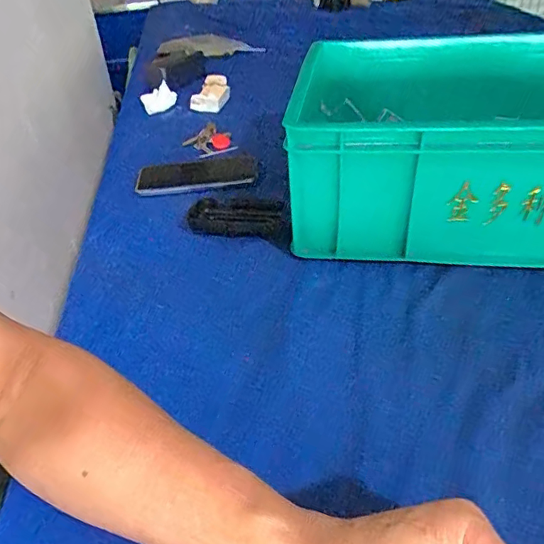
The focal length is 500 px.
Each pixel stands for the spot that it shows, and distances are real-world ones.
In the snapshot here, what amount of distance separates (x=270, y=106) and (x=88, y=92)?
78.8cm

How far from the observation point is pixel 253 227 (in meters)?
0.582

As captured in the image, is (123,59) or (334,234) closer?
(334,234)

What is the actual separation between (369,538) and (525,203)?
345 mm

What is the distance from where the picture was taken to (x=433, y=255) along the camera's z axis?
508mm

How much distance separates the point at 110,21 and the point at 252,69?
0.989m

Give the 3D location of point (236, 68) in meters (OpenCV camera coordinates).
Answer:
(-0.089, -0.509, 1.261)

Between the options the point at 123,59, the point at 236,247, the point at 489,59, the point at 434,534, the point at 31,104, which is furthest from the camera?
the point at 123,59

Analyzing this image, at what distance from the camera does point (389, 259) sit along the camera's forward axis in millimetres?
516

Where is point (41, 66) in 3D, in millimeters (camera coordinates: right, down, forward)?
(-722, -644, 1559)

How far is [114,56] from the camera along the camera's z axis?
6.155 feet

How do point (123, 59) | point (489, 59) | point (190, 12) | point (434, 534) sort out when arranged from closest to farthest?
point (434, 534) < point (489, 59) < point (190, 12) < point (123, 59)

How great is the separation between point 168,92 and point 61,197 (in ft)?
2.155

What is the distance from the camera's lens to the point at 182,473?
0.279 metres

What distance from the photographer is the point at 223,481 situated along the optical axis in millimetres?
272

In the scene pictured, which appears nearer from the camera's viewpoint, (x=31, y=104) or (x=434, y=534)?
(x=434, y=534)

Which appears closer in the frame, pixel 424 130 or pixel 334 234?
pixel 424 130

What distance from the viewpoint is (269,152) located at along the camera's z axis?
134.2cm

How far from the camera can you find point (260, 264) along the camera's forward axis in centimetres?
56.8

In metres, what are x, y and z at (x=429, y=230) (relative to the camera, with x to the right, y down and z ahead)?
(0.155, -0.041, 0.496)

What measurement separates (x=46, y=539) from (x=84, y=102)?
1605 millimetres

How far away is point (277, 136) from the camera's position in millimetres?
1308

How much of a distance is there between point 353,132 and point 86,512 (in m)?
0.349
